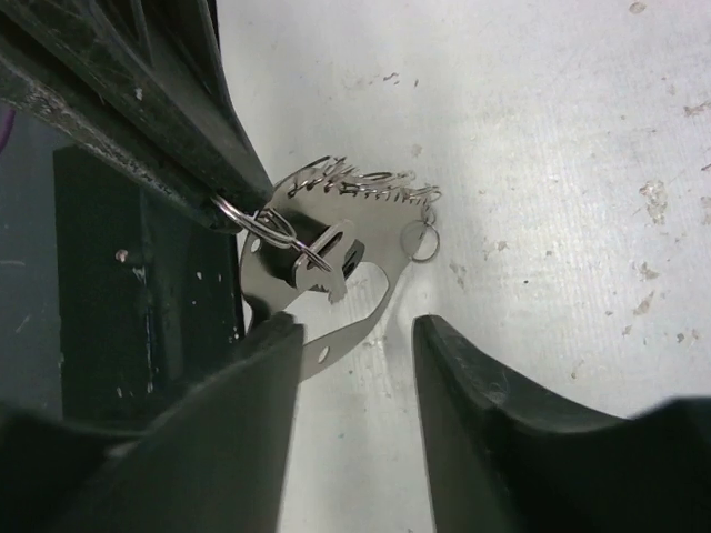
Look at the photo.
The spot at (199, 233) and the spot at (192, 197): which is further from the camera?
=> The spot at (199, 233)
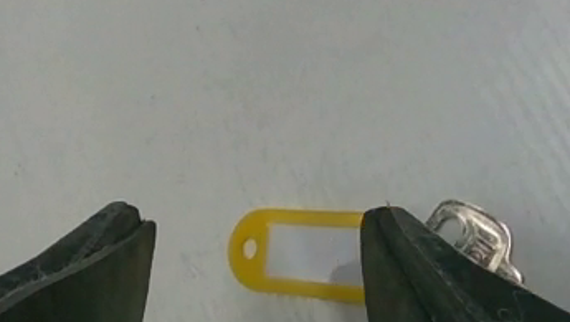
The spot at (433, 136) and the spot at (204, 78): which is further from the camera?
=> The spot at (204, 78)
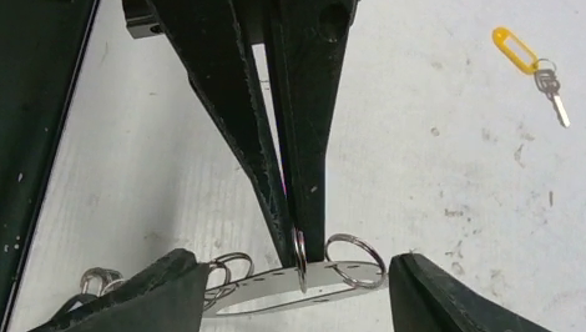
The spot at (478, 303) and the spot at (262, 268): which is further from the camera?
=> The spot at (262, 268)
